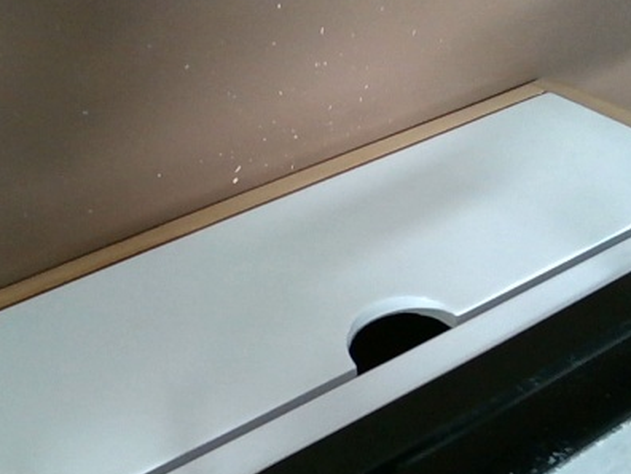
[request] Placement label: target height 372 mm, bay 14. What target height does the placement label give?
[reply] The label gives a target height of 372 mm.
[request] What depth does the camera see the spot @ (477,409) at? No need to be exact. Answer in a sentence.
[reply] The distance from the camera to the spot @ (477,409) is 17 cm.
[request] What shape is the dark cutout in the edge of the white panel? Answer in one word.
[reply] Semicircle
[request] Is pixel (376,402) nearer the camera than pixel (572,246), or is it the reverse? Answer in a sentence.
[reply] Weighing pixel (376,402) against pixel (572,246) for camera distance, the nearer is pixel (376,402).
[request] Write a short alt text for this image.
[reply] A white panel with a dark cutout at its edge, set beside a speckled brown surface with a wood-coloured border.
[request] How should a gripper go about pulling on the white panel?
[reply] Hook into the cutout at its edge and pull gently and steadily.
